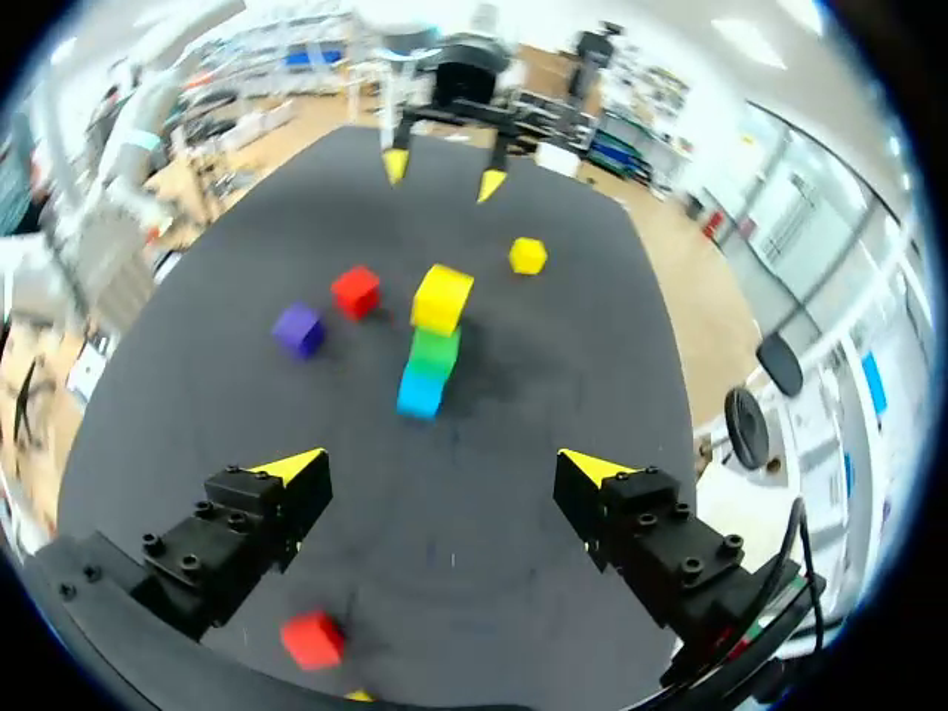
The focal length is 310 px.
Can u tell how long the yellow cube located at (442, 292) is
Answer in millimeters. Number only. 44
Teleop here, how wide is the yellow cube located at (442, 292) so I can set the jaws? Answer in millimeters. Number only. 31
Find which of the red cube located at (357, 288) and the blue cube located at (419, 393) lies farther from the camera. red cube
